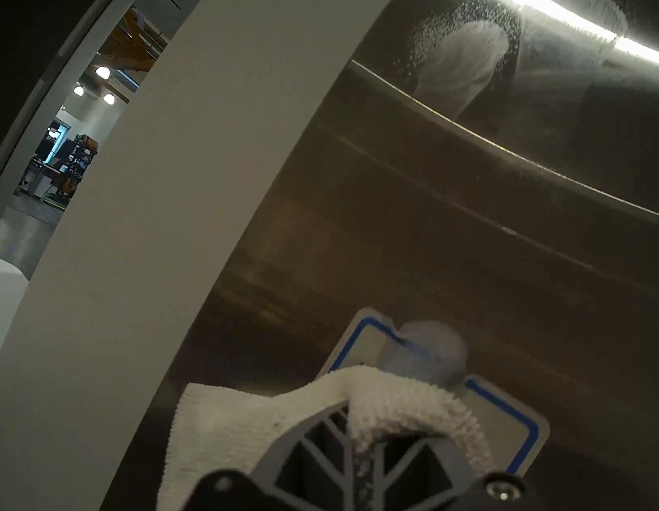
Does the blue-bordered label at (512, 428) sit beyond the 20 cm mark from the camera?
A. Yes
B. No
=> B.
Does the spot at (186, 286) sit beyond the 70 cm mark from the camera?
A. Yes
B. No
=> B.
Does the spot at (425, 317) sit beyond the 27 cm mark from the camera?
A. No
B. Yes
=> A.
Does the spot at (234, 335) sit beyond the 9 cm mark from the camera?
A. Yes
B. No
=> A.
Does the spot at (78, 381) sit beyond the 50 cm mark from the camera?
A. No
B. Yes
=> A.
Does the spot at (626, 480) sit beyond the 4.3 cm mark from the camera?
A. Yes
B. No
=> A.
